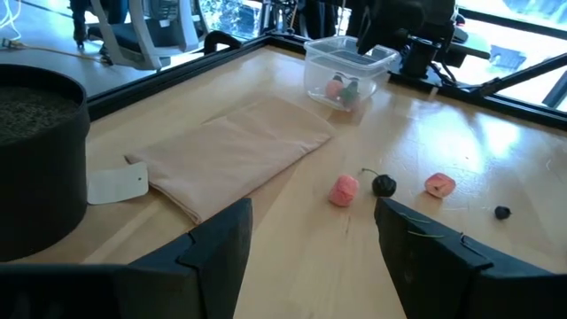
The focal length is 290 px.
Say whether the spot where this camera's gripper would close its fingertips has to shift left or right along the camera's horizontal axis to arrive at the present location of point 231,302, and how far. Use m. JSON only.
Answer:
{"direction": "left", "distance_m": 0.026}

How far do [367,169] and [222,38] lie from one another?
1.428 ft

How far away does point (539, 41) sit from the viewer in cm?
269.6

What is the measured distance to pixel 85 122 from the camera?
0.189 metres

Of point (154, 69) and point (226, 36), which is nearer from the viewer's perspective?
point (226, 36)

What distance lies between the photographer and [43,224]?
0.189 metres

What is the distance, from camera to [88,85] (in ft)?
6.911

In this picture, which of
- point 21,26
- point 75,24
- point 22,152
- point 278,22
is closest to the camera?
point 22,152

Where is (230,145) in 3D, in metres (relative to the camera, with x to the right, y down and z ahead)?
(-0.062, -0.018, 0.320)

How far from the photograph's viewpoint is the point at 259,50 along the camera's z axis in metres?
0.687

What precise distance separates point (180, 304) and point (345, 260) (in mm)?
204

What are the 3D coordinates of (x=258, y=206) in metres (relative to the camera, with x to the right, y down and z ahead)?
(-0.026, 0.041, 0.271)

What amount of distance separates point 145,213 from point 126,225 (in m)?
0.018

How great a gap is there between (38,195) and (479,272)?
0.225 metres

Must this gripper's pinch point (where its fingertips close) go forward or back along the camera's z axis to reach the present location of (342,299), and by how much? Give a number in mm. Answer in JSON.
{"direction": "forward", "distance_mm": 100}

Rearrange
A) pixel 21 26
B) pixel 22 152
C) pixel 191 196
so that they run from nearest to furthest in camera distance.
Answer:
pixel 22 152 → pixel 191 196 → pixel 21 26

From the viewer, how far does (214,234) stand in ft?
0.247

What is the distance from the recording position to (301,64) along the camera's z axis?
660 mm

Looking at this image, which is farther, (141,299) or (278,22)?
(278,22)

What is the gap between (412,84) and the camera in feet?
2.128

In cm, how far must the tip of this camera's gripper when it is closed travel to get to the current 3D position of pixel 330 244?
15.3

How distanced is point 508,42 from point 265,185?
3547 millimetres

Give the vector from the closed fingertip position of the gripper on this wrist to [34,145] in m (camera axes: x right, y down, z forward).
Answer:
(-0.148, -0.028, 0.046)

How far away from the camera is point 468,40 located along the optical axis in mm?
876

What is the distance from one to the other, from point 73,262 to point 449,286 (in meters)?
0.230

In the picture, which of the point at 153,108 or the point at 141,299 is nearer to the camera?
the point at 141,299

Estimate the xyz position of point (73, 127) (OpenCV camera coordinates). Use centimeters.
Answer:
(-13.2, -2.2, 17.5)
